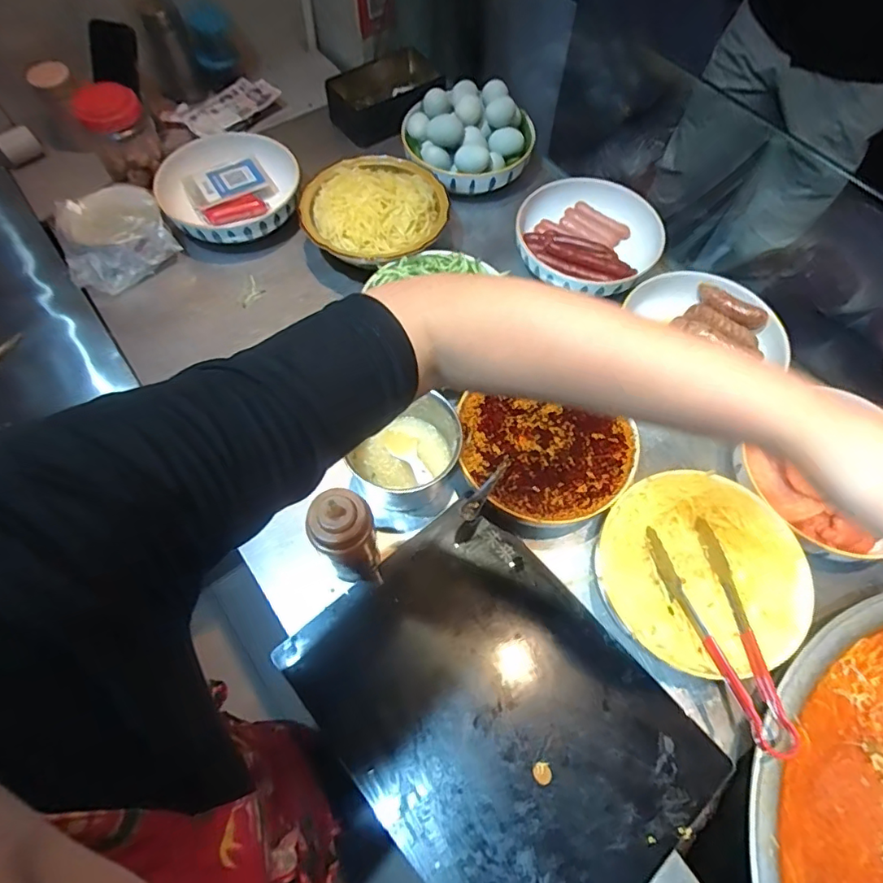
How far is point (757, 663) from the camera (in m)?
0.54
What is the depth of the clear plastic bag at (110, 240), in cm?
81.7
